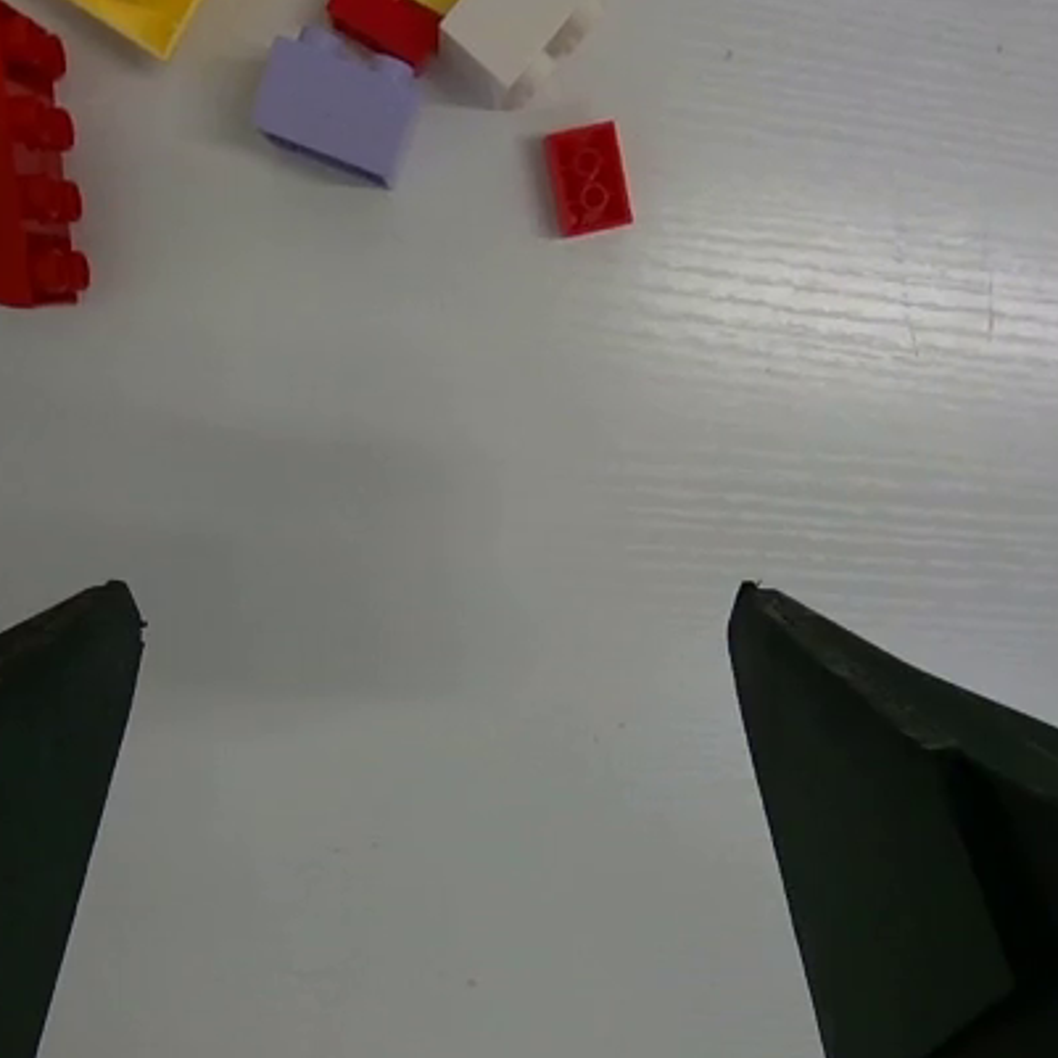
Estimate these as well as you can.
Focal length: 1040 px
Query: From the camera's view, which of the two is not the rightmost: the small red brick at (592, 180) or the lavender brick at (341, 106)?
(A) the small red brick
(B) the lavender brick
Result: B
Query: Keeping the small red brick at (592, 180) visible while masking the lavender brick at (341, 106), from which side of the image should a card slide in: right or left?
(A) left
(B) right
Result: A
